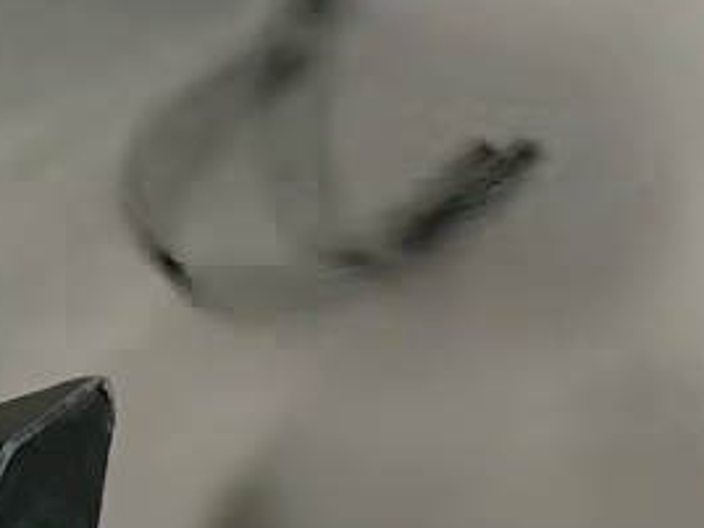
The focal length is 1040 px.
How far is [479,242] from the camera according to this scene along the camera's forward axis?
13.3cm

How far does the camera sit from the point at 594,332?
4.78 inches

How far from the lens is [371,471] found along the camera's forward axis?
11.2cm

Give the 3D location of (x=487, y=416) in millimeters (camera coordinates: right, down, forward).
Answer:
(15, 17, 115)

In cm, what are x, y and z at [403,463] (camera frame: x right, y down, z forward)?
(0.6, 2.2, 11.2)

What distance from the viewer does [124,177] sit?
0.466 feet

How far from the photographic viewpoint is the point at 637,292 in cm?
12.5

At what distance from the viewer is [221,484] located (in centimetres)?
11.2

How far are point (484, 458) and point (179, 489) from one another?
33mm

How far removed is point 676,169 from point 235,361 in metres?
0.065

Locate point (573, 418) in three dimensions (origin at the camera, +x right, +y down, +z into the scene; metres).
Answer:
(0.024, 0.017, 0.112)

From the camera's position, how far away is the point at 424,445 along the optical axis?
0.372 ft

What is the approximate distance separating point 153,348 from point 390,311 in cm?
2.9

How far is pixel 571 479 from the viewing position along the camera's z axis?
0.106 m

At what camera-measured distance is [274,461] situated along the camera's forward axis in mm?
114

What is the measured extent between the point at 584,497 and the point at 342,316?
0.037 m
